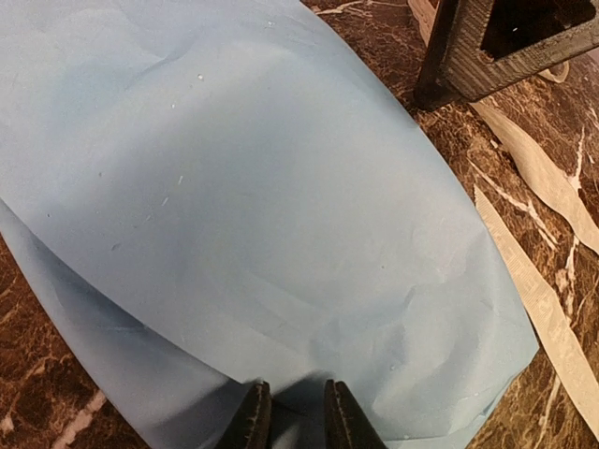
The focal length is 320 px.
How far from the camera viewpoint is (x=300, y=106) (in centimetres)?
11.7

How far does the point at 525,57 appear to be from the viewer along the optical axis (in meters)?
0.07

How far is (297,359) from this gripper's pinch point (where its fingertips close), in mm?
13

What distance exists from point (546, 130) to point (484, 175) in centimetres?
10.2

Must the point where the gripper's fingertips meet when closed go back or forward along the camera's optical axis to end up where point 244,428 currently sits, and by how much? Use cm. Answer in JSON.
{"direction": "back", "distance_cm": 2.7}

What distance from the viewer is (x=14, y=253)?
95mm

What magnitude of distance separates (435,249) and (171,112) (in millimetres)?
111

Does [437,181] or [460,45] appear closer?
[460,45]

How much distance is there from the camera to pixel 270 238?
0.344 feet

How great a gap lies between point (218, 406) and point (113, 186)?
3.30 inches

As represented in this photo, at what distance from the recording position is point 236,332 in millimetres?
95

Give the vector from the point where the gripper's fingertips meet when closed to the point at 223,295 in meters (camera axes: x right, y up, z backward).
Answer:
(-0.024, 0.032, -0.006)

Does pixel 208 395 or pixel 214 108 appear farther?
pixel 214 108

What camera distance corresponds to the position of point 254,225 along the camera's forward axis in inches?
4.16

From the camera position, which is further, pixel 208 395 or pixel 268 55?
pixel 268 55

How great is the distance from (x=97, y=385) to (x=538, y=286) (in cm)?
19.3

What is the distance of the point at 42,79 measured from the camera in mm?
111

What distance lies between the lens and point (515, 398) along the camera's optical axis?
3.92 inches

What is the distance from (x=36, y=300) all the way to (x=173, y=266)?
0.218ft

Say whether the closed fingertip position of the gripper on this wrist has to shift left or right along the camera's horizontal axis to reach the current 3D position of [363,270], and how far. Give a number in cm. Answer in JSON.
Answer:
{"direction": "right", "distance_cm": 2.1}

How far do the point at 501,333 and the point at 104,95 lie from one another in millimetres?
185

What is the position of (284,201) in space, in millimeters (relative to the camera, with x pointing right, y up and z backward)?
(-2, 8, -109)

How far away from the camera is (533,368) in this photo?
0.346ft

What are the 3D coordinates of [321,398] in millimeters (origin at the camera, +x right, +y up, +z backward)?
(10, -55, -91)

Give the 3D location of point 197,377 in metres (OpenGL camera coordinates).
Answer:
(-0.029, -0.047, -0.090)
